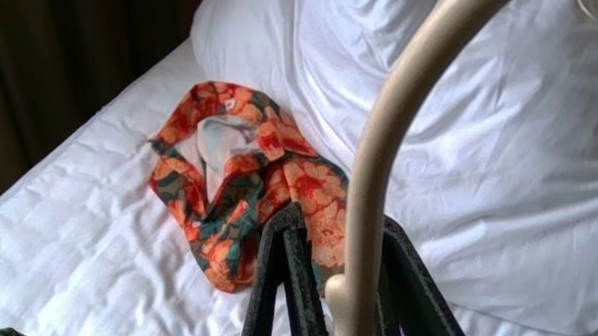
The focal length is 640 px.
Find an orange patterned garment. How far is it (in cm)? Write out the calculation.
Location: (243, 179)
Edge pixels: (181, 231), (315, 148)
Size in pixels = √((315 − 181)² + (231 − 148)²) = 158 px
True size ≈ 22.9 cm
Depth = focal length × true size ÷ size in pixels = 640 × 22.9 ÷ 158 = 92.8 cm
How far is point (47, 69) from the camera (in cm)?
172.9
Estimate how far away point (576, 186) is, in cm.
75.8
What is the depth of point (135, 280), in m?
0.878
